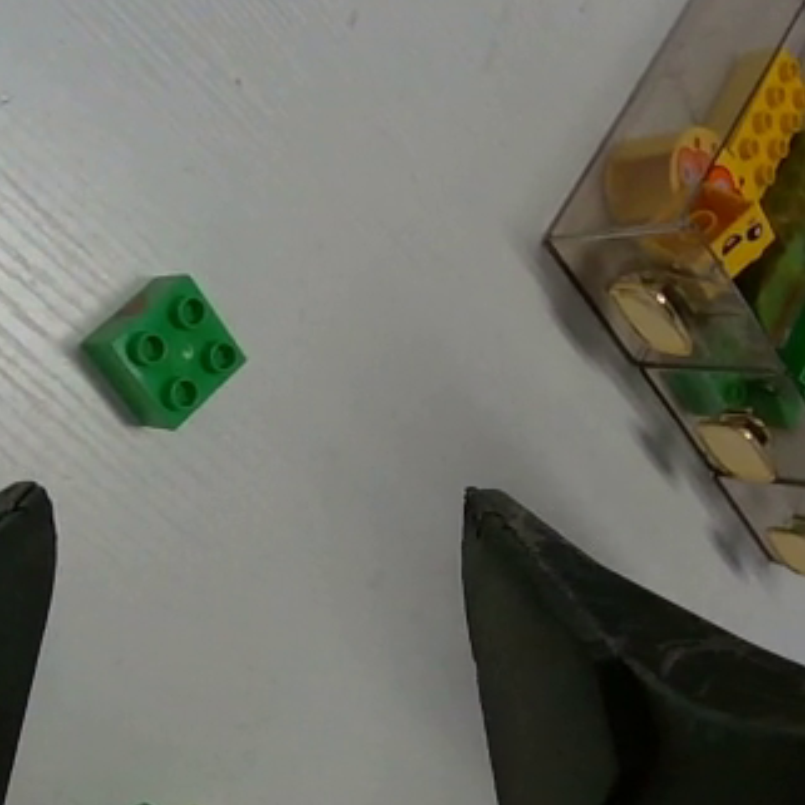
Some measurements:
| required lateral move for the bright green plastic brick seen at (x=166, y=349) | Left. |
